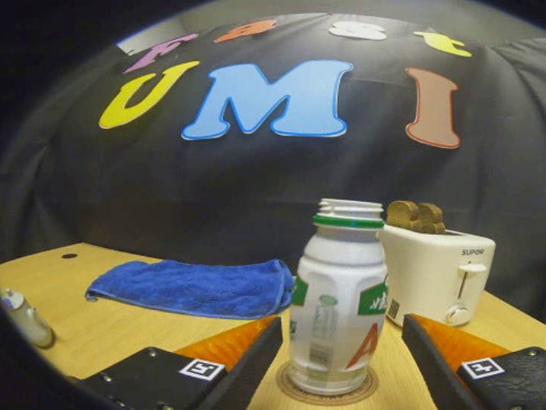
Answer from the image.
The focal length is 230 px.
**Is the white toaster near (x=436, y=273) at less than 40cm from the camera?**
Yes

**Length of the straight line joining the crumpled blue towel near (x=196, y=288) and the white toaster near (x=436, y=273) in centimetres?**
30.3

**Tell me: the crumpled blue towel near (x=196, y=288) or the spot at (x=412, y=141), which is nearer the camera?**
crumpled blue towel near (x=196, y=288)

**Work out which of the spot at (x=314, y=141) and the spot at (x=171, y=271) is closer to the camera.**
spot at (x=171, y=271)

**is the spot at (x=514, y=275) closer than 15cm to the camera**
No

